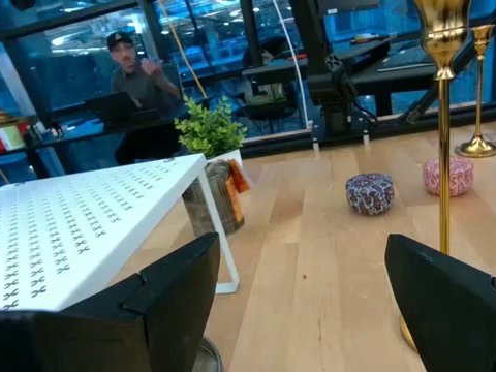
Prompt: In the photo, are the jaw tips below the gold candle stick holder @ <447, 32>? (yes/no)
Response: Yes.

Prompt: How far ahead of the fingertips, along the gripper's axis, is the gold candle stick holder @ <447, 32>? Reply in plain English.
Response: Along the gripper's pointing direction, the gold candle stick holder @ <447, 32> lies ahead of the fingertips by 11.1 cm.

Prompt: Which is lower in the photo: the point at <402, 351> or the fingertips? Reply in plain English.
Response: The point at <402, 351> is lower in the photo.

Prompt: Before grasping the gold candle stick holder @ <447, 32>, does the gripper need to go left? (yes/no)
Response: No

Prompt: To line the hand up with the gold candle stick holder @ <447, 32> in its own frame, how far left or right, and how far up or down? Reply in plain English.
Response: Aligning the claw with the gold candle stick holder @ <447, 32> in the tool frame takes 9.0 cm to the right and 7.5 cm up.

